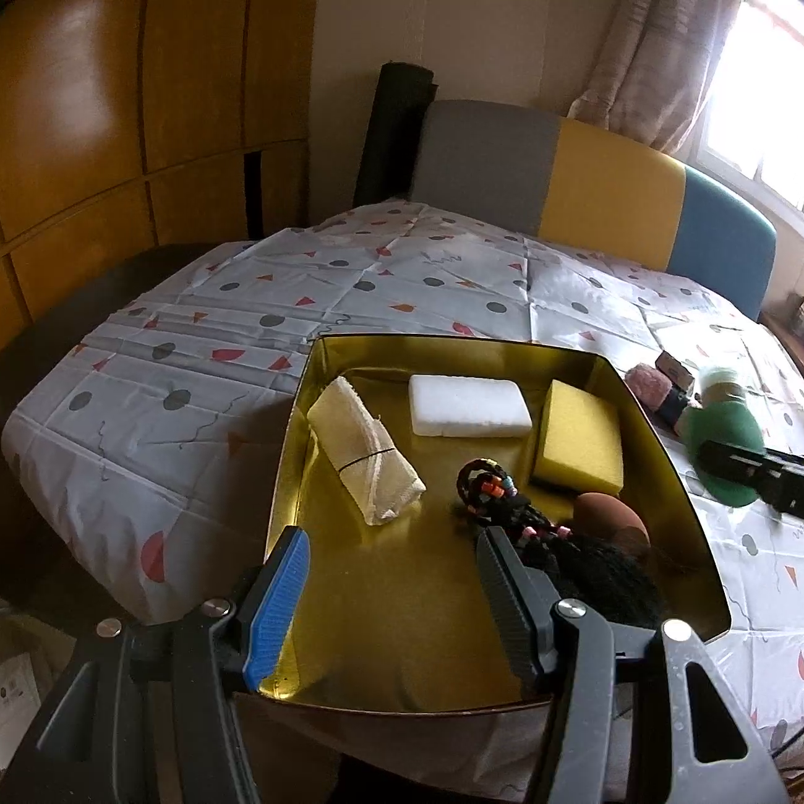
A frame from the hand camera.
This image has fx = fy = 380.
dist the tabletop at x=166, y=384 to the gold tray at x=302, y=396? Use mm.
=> 179 mm
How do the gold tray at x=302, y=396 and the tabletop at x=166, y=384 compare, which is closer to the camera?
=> The gold tray
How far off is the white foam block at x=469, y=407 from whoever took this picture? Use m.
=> 0.300 m
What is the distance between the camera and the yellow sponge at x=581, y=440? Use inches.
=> 10.7 in
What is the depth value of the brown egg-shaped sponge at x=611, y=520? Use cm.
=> 21.1 cm
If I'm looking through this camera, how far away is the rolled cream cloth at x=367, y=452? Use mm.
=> 262 mm
